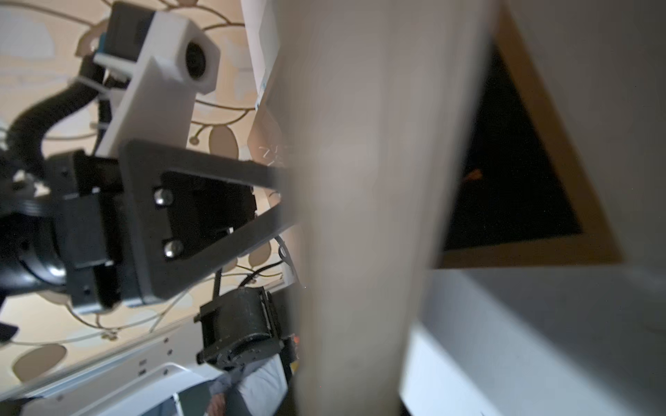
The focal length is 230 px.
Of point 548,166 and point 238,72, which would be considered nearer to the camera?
point 548,166

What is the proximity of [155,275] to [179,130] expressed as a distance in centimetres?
8.0

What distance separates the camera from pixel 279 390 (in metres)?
0.064

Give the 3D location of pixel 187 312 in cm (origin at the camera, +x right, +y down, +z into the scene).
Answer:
(-41.3, 28.1, 63.6)

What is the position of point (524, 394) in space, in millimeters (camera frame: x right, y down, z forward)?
(74, 72, 93)

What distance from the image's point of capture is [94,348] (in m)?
0.563

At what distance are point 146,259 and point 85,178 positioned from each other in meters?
0.040

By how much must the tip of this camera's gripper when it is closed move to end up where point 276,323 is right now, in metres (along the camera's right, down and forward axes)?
(-0.086, 0.109, 0.234)

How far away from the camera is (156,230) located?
101 mm

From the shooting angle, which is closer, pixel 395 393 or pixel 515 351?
pixel 395 393

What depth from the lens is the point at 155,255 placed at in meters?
0.098

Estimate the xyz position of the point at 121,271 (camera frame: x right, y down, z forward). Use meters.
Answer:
(-0.089, 0.026, 0.095)

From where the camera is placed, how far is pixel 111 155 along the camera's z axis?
0.110 m

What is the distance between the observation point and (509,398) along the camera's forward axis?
3.94 inches

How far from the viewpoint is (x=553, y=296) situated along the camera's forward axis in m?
0.075

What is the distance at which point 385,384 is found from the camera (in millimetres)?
67

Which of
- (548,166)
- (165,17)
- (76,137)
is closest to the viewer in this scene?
(548,166)

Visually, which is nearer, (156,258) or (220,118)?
(156,258)

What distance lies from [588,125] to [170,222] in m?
0.149

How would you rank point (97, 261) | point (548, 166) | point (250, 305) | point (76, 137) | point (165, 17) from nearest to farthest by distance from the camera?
point (548, 166)
point (97, 261)
point (165, 17)
point (250, 305)
point (76, 137)

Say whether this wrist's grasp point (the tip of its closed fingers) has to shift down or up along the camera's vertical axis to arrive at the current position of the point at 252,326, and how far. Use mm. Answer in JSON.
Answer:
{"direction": "down", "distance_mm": 99}

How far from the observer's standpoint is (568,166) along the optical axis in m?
0.057

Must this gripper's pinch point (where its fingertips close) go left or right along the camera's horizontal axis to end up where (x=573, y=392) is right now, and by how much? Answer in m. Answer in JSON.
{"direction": "right", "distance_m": 0.079}

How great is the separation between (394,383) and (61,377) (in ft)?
2.875

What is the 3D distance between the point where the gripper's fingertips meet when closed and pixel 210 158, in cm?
10.3

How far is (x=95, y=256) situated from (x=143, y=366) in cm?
28.5

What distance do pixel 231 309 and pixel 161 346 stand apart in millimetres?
89
